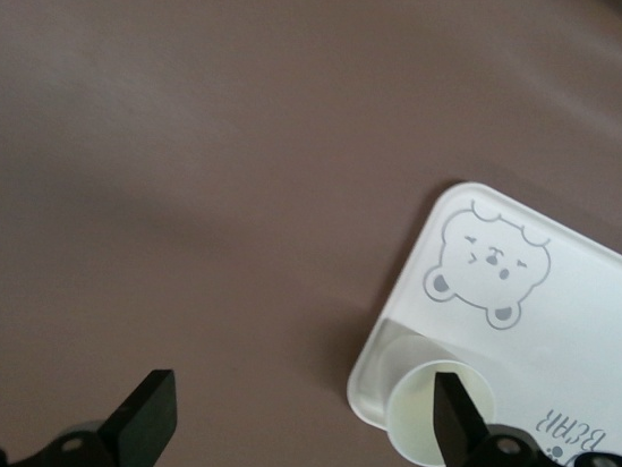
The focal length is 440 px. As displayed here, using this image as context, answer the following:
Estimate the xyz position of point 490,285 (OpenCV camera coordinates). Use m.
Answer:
(0.152, 0.044, 0.365)

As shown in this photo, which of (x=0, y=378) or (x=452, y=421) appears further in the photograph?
(x=0, y=378)

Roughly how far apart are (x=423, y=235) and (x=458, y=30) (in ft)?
0.552

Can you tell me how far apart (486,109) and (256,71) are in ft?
0.620

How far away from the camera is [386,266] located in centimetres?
36.4

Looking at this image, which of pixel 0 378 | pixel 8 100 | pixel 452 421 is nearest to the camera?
pixel 452 421

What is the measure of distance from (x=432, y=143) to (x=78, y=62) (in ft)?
0.926

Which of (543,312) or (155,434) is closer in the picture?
(155,434)

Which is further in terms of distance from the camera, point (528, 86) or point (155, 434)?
point (528, 86)

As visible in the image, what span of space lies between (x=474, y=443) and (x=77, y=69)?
36.4 cm

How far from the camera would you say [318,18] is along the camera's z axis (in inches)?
13.45

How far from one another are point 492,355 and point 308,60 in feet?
0.954

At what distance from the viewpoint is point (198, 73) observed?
13.51 inches

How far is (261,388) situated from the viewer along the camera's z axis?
371 millimetres

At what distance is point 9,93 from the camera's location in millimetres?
340

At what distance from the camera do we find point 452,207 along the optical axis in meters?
0.354

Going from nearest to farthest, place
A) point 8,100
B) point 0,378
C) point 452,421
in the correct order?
1. point 452,421
2. point 8,100
3. point 0,378

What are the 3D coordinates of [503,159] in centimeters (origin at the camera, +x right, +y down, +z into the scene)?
(16.1, -6.2, 35.8)

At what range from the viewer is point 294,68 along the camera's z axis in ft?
1.132

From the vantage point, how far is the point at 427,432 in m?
0.283

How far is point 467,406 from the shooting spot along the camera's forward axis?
12.4 cm

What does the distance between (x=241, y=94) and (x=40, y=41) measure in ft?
0.506

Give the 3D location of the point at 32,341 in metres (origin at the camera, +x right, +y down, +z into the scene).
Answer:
(-0.223, 0.087, 0.361)
